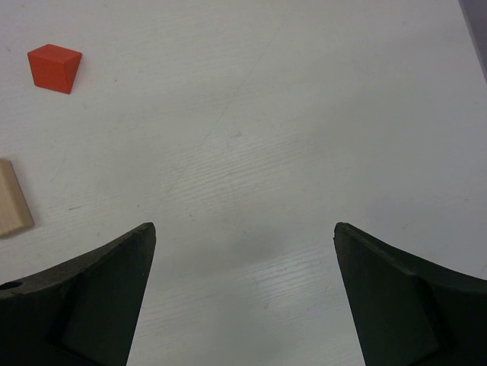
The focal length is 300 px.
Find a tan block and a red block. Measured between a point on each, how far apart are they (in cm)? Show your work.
Tan block: pixel (12, 200), depth ≈ 22.7 cm
Red block: pixel (54, 67), depth ≈ 23.5 cm
Difference across the image ≈ 10.8 cm
Depth difference = 23.5 - 22.7 = 0.8 cm
Distance = √(difference across the image² + depth difference²) = √(10.8² + 0.8²) = 10.8 cm
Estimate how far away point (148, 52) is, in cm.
25.7
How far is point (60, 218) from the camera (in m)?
0.243
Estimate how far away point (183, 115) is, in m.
0.254
